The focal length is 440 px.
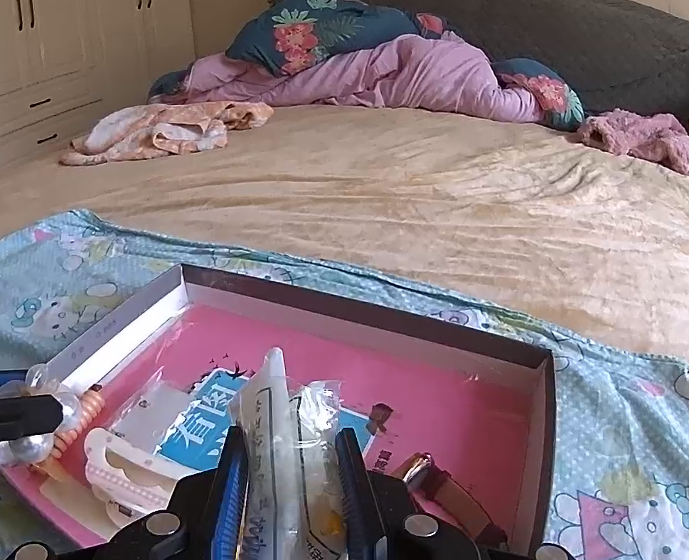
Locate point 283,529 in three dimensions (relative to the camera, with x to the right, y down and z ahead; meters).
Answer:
(-0.013, 0.057, 0.088)

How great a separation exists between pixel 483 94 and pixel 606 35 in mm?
809

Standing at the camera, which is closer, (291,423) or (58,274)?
(291,423)

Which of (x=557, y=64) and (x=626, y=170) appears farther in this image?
(x=557, y=64)

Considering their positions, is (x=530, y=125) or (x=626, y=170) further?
(x=530, y=125)

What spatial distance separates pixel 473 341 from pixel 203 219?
377 mm

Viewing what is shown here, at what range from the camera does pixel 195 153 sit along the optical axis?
869mm

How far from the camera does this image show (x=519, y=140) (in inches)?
39.63

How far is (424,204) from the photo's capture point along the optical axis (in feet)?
1.883

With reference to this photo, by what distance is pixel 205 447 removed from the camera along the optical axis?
0.759 ft

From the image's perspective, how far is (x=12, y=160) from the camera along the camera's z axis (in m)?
1.659

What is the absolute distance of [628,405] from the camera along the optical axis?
0.863 feet

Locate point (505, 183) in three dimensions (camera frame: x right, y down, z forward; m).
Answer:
(0.274, -0.167, 0.694)

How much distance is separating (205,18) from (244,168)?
2.372m

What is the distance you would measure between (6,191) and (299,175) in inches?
27.56

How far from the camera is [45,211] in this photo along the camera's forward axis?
621mm

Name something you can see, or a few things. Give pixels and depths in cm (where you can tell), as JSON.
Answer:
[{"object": "clear plastic bag", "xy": [283, 470]}, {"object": "white clip", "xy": [116, 477], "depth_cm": 17.9}, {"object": "headboard", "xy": [537, 20], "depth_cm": 147.0}]

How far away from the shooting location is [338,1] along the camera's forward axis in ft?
4.315
